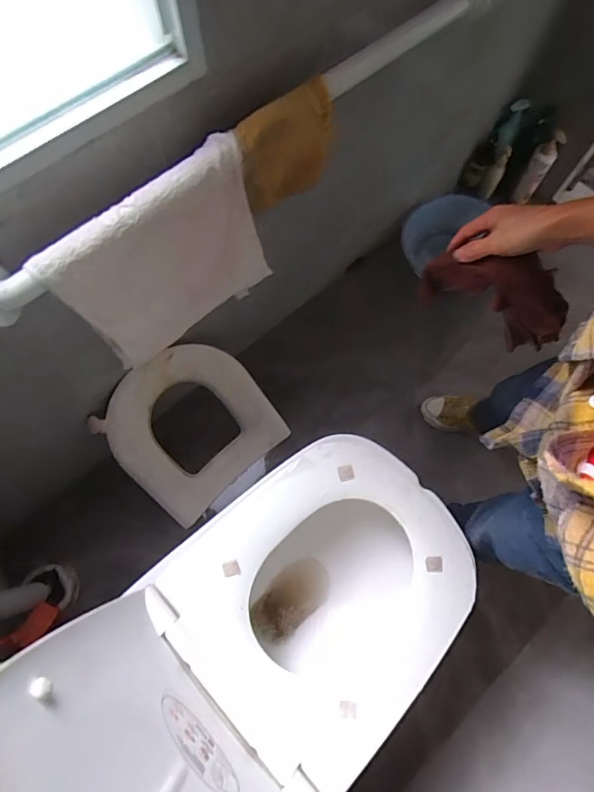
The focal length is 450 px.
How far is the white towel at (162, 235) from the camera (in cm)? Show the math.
Edges: (31, 275), (234, 136)
Real span: about 39.0 cm
Apparent span = sqrt((234 - 31)^2 + (275 - 136)^2) = 246 px
Depth = focal length * real span / apparent span = 450 * 39.0 / 246 = 71.3 cm
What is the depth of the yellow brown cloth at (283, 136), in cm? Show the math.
Edges: (322, 76), (254, 212)
Real span: about 23.0 cm
Apparent span = sqrt((322 - 254)^2 + (212 - 76)^2) = 152 px
Depth = focal length * real span / apparent span = 450 * 23.0 / 152 = 68.1 cm
